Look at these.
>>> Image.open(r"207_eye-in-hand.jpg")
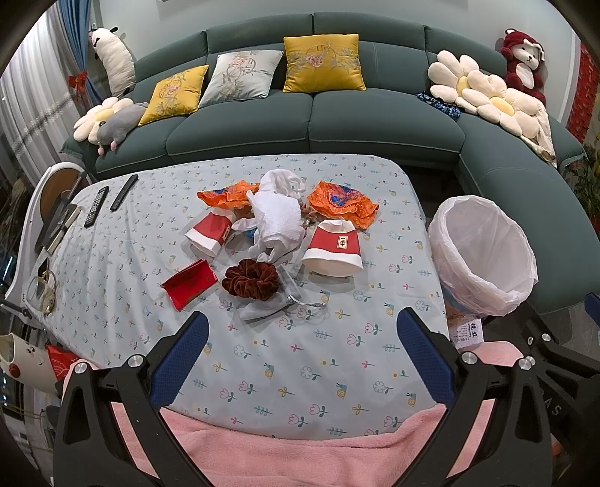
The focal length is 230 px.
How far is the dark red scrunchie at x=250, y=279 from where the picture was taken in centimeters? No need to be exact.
31 centimetres
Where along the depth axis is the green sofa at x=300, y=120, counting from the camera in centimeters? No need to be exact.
86 centimetres
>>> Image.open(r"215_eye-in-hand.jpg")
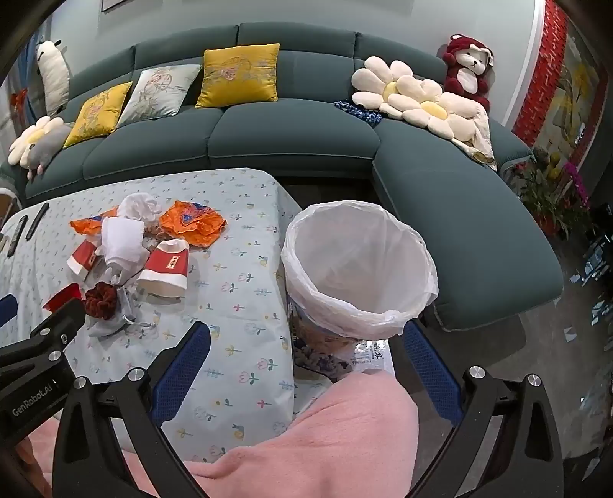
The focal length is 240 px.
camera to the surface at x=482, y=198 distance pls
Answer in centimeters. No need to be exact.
66 centimetres
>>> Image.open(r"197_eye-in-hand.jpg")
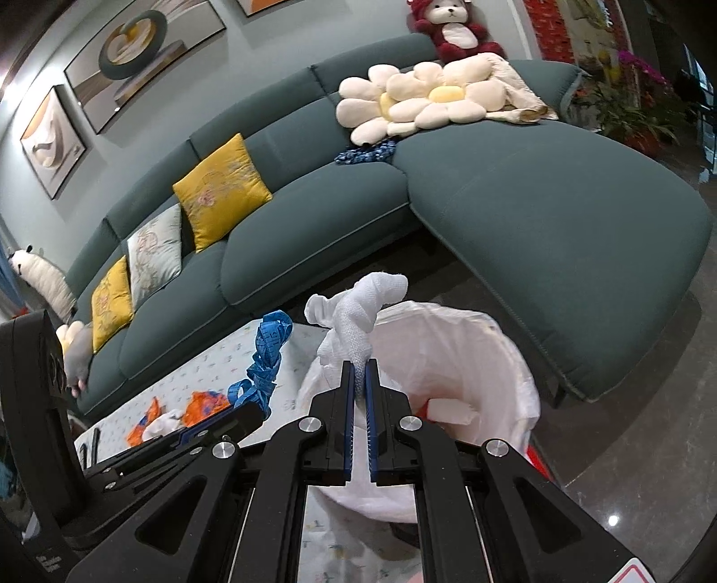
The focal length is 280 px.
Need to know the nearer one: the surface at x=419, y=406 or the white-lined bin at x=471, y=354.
the white-lined bin at x=471, y=354
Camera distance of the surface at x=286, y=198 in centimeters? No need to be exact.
97 centimetres
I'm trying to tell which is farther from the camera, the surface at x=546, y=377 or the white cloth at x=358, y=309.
the surface at x=546, y=377
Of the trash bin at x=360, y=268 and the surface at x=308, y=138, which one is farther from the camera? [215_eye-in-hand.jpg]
the surface at x=308, y=138
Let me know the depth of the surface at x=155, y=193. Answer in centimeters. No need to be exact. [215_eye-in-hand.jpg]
46 centimetres
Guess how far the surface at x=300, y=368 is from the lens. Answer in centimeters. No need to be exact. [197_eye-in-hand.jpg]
41 centimetres
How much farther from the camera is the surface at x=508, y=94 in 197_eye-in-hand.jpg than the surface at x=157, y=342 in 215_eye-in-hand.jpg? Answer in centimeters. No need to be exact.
46 centimetres
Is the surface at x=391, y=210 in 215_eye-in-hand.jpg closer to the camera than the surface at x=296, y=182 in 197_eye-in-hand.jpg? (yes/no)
yes
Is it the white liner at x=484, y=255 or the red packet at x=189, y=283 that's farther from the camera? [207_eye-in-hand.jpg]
the white liner
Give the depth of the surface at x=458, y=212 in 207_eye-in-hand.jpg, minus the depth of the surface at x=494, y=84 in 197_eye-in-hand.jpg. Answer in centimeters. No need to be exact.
-33 centimetres
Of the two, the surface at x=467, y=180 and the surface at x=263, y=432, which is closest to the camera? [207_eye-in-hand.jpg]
the surface at x=263, y=432
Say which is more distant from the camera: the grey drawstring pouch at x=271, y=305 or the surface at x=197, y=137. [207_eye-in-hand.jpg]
the surface at x=197, y=137
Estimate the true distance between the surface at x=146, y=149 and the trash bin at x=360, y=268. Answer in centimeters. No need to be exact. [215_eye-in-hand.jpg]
95 centimetres
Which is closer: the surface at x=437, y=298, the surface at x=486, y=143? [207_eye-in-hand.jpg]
the surface at x=437, y=298
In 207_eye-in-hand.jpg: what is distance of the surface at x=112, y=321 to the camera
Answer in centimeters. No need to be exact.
31 centimetres
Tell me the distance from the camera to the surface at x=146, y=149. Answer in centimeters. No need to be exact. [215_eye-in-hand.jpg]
75 centimetres
